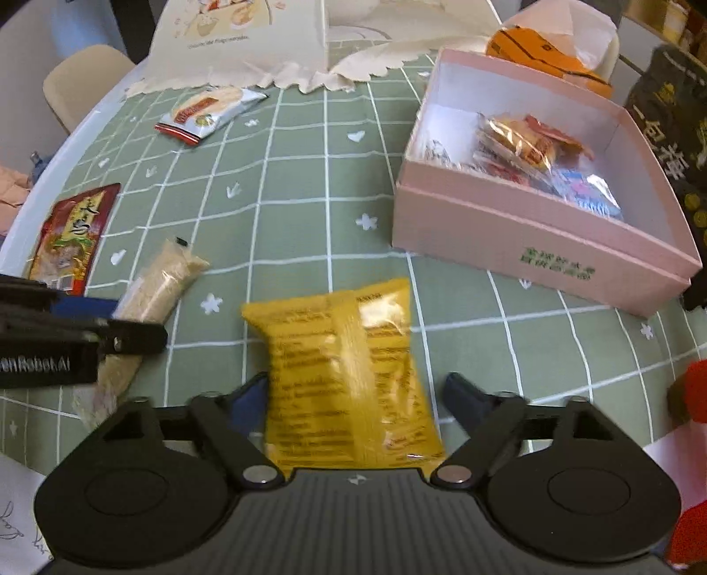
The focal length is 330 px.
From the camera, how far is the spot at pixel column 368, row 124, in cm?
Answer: approximately 26.3 cm
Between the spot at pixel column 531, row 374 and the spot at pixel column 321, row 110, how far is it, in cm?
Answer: approximately 28.2 cm
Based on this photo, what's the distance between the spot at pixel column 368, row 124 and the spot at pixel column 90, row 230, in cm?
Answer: approximately 26.1 cm
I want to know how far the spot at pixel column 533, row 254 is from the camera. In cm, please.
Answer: approximately 16.3 cm
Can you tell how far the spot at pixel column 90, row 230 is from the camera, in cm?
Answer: approximately 20.9 cm
